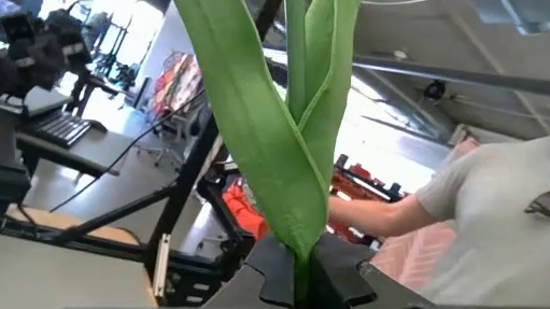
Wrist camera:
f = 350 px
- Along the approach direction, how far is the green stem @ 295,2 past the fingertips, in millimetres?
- 9 millimetres.
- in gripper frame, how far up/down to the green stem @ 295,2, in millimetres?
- Up by 68 millimetres.
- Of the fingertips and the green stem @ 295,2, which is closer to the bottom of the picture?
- The fingertips.
